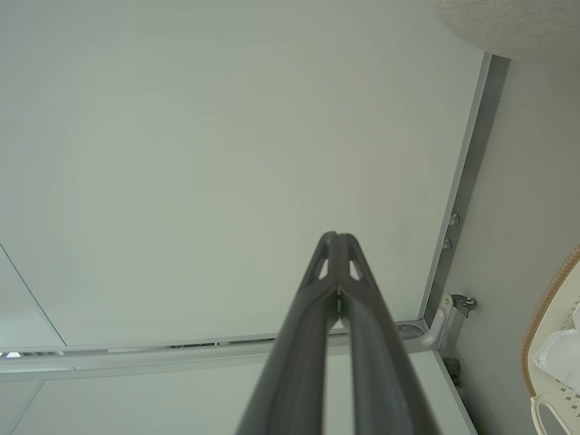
1. If you measured from the camera, how much farther would the spot at x=59, y=110 be than the spot at x=549, y=219?
12.4 centimetres.
2. Out of the spot at x=38, y=44 and the spot at x=80, y=169, which one is the farther away?
The spot at x=80, y=169.
3. Tell me the distance from the viewpoint to the spot at x=471, y=293.
83.1 centimetres.
4. Could you tell me how far apart the spot at x=480, y=268 and the spot at x=467, y=113 really are?
42.3 centimetres.
5. depth from camera for the spot at x=480, y=268
77.9 centimetres.
6. Estimate how far the spot at x=471, y=293 lies from the spot at x=80, y=169 in the physical scene.
107.4 centimetres.
